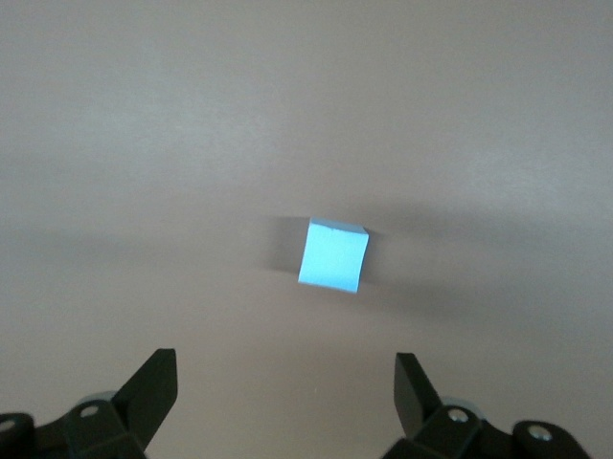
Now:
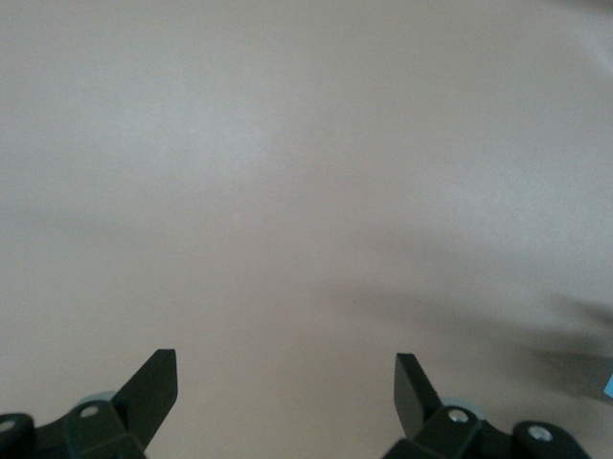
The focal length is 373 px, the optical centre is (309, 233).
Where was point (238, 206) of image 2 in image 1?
[245, 219]
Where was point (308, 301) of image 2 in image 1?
[342, 332]
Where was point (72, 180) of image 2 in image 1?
[31, 202]
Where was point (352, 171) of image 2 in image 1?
[389, 165]
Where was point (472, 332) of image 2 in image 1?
[549, 354]
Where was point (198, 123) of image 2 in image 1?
[186, 117]
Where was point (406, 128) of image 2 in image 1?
[455, 104]
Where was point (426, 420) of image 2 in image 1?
on the gripper
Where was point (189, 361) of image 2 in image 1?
[199, 415]
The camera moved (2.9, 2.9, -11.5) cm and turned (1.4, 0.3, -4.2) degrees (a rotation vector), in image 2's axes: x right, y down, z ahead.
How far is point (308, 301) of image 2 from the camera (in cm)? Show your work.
Same point in image 1: (342, 332)
Lens distortion: small
With the camera's turn undone = (342, 332) rotated by (-1.4, -0.3, 4.2) degrees = (333, 344)
Parallax in y = 344 - 301 = 43 px
Pixels from centre = 344 - 233 = 111 px
Depth = (focal length * move down - pixels from centre * move ahead) / parallax = (373 * 2.9 - 111 * (-11.5)) / 43 = (1081.7 - (-1276.5)) / 43 = 2358.2 / 43 = 54.8 cm
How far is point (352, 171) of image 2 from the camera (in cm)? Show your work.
Same point in image 1: (389, 165)
Lens distortion: small
With the camera's turn undone = (389, 165) rotated by (-1.4, -0.3, 4.2) degrees = (391, 180)
Parallax in x = 391 - 352 = 39 px
Pixels from centre = 391 - 309 = 82 px
Depth = (focal length * move right - pixels from centre * move ahead) / parallax = (373 * 2.9 - 82 * (-11.5)) / 39 = (1081.7 - (-943)) / 39 = 2024.7 / 39 = 51.9 cm
